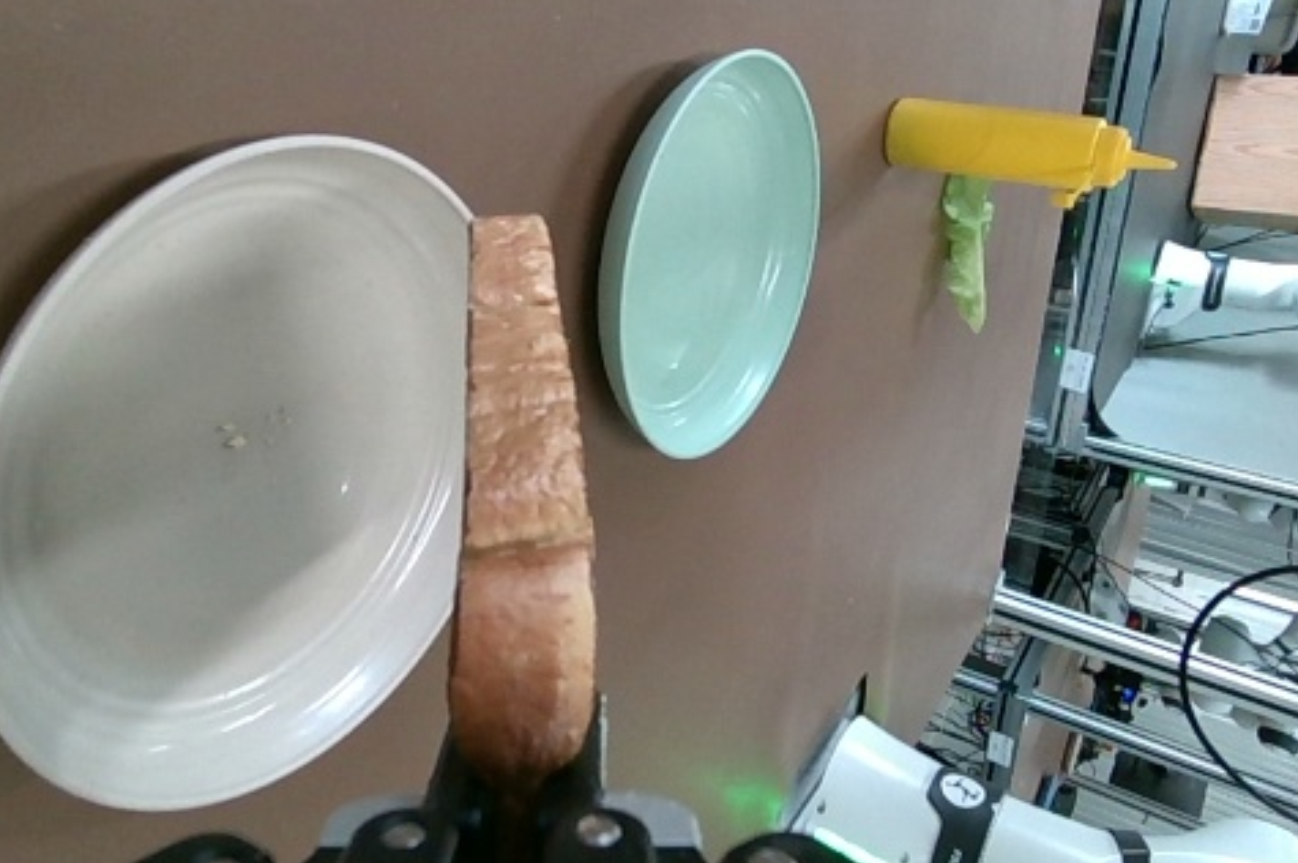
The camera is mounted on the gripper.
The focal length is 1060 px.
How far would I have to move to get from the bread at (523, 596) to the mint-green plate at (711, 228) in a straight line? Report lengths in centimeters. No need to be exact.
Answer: ~41 cm
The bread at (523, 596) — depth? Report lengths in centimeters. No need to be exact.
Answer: ~14 cm
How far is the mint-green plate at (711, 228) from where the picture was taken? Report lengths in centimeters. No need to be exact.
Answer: ~53 cm
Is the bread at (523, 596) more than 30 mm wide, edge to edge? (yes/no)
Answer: no
